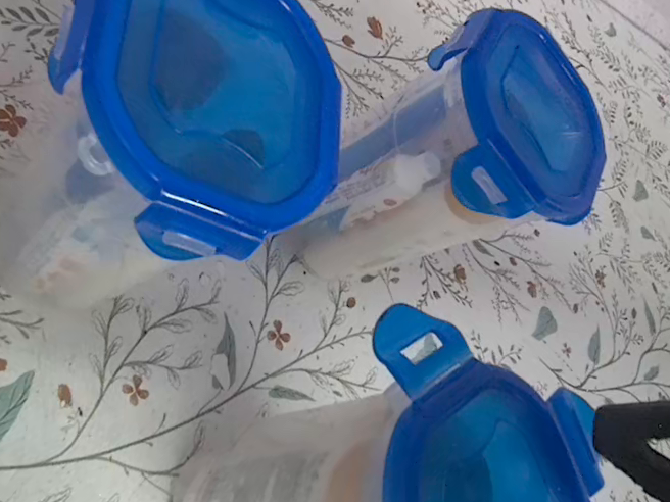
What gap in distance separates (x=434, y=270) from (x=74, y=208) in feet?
0.93

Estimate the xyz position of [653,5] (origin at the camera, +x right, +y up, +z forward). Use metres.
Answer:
(0.345, 0.257, 0.805)

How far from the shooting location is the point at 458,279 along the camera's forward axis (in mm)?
452

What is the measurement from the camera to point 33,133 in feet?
0.96

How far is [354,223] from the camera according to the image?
0.34m

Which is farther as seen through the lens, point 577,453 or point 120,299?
point 120,299

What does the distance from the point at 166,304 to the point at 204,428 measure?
0.184 ft

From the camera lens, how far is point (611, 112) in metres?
0.65

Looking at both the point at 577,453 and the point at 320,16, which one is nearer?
the point at 577,453

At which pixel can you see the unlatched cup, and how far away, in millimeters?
(479, 501), 204 millimeters

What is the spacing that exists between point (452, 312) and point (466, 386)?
0.770ft

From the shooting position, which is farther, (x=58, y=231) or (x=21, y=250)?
(x=21, y=250)

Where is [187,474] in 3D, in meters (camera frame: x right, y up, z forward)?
(-0.068, -0.093, 0.302)

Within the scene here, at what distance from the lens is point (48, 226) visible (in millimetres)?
213

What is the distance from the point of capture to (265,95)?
0.21 meters

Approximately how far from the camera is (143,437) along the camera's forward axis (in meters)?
0.29

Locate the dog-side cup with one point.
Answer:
[203, 98]

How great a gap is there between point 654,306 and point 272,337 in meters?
0.38

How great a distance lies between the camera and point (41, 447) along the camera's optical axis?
26.5 cm
